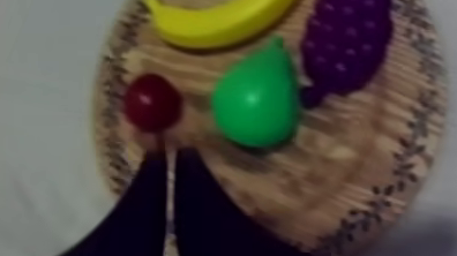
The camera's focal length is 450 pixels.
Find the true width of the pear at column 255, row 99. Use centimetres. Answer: 7 centimetres
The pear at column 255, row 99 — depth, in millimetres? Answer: 321 millimetres
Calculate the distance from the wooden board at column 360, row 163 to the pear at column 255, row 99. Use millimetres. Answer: 105 millimetres
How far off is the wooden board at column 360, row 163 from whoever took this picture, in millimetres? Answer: 327 millimetres
